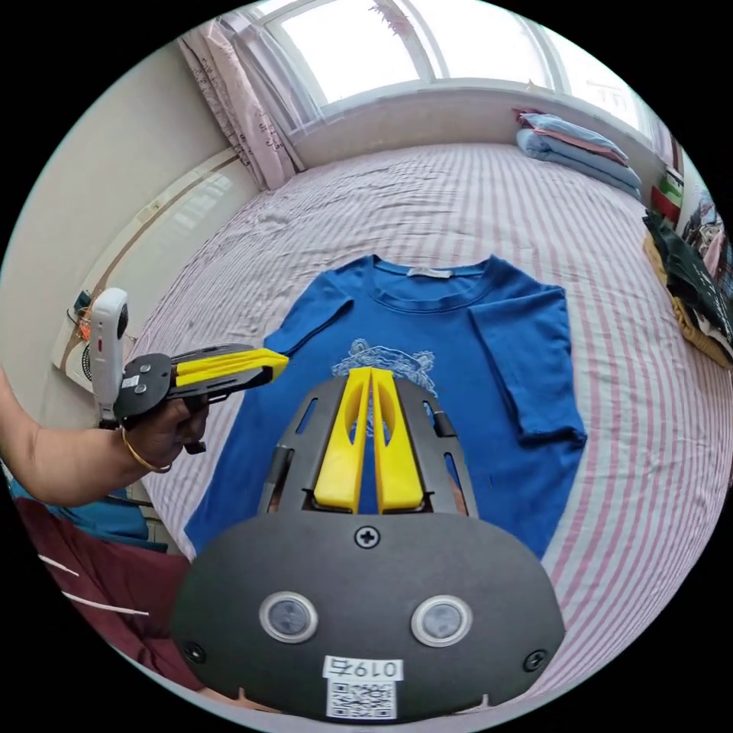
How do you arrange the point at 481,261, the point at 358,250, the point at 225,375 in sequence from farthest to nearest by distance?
the point at 358,250, the point at 481,261, the point at 225,375

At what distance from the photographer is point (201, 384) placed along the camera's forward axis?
5.89 inches

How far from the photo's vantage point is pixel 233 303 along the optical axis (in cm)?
50.4

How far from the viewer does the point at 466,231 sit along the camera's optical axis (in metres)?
0.332

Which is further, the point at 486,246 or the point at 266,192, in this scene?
the point at 266,192

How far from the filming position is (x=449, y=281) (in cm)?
28.8

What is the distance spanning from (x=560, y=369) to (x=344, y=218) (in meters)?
0.605

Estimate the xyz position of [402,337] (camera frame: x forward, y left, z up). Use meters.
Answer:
(0.273, -0.043, 0.044)

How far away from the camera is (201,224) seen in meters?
0.931

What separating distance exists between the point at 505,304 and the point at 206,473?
0.550m

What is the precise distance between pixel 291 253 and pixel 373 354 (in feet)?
1.448

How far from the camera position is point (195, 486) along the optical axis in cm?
28.9

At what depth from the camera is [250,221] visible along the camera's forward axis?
0.858m

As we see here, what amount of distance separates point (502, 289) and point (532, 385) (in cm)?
14.3

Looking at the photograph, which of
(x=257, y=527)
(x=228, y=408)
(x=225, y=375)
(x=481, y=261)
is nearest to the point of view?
(x=257, y=527)

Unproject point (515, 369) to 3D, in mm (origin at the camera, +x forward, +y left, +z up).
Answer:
(206, -163, 2)

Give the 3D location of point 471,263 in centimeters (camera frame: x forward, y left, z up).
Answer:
(29.3, -16.3, 17.1)

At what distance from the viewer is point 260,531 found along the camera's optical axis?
42mm

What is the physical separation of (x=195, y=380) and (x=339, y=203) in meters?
0.712

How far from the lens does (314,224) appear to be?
0.559m

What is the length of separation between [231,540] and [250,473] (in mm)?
276

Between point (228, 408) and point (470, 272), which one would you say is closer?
point (470, 272)

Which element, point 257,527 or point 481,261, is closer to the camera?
point 257,527
